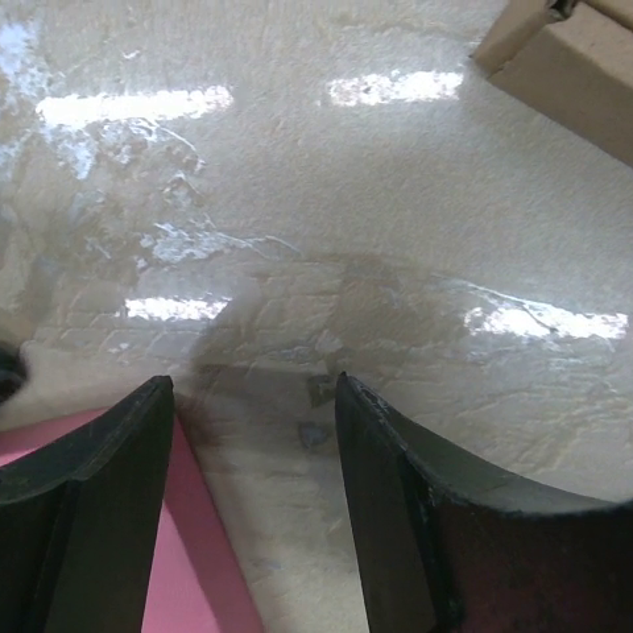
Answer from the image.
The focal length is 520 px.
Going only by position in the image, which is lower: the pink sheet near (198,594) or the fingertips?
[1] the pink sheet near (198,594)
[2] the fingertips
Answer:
1
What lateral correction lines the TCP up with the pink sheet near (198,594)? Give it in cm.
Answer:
1.6cm to the left.
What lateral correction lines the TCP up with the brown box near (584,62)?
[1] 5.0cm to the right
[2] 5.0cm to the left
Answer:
1
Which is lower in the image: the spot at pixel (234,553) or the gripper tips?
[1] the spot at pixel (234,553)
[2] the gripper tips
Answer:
1
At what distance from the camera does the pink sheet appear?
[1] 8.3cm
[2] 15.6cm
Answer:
2
